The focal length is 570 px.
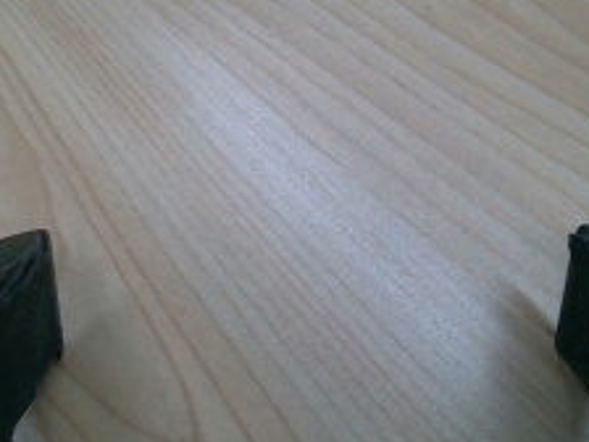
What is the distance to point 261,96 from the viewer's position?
125 millimetres

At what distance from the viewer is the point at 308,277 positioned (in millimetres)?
107

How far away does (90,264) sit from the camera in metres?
0.104

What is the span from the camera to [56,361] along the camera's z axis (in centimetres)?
9.5

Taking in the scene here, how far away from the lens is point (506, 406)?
9.9 centimetres

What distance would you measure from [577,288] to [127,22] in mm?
109

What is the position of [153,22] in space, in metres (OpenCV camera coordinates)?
(-0.033, -0.047, 0.132)

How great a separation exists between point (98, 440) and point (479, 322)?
0.069 meters

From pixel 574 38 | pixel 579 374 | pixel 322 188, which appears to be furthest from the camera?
pixel 574 38

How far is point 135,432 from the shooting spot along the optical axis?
9.2 cm

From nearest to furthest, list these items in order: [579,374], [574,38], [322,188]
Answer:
1. [579,374]
2. [322,188]
3. [574,38]

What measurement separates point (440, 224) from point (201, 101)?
5.6 cm

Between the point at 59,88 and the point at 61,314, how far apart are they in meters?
0.052

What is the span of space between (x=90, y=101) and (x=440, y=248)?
0.259 feet

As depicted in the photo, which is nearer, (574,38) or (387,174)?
(387,174)

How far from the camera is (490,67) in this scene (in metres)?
0.133

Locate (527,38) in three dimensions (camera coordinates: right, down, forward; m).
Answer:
(0.055, -0.043, 0.138)

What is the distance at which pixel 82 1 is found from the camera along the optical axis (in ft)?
0.439

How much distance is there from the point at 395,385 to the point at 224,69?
0.076 meters

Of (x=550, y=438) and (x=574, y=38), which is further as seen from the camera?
(x=574, y=38)

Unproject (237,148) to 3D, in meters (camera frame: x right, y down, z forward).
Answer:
(-0.012, -0.015, 0.118)

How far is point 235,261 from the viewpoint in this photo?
0.107m
